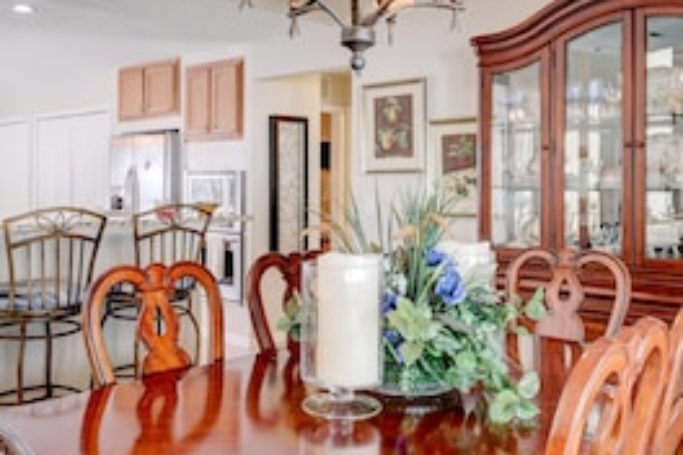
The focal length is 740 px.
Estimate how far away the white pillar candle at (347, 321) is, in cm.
153.7
